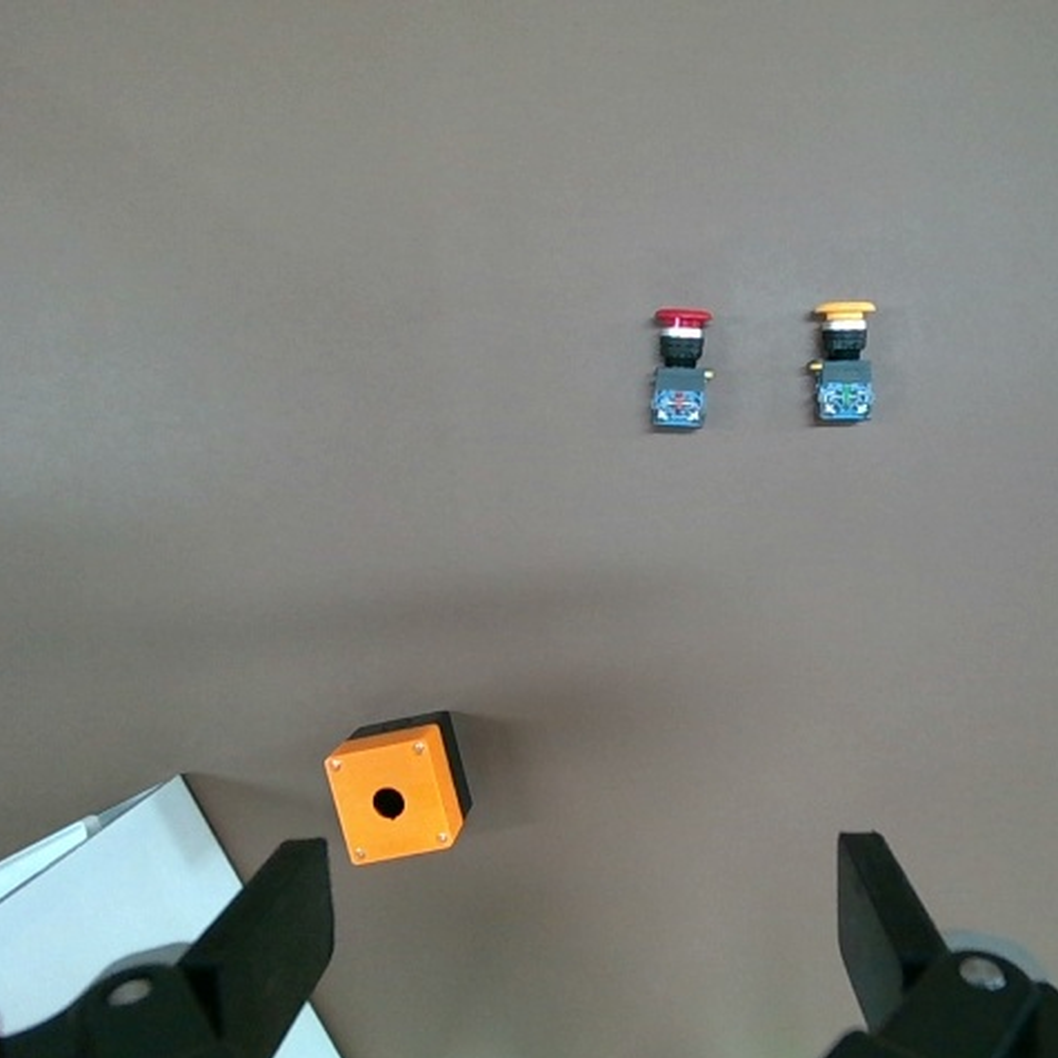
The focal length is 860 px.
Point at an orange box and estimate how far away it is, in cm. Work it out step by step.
Pixel: (396, 776)
Endpoints: (336, 805), (463, 773)
Size in pixels = √((463 - 336)² + (805 - 773)²) = 131 px
Real size ≈ 8.6 cm
Distance = focal length × real size / size in pixels = 860 × 8.6 / 131 = 56.5 cm
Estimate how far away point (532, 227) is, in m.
0.583
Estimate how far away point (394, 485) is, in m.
0.609
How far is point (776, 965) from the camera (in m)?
0.646
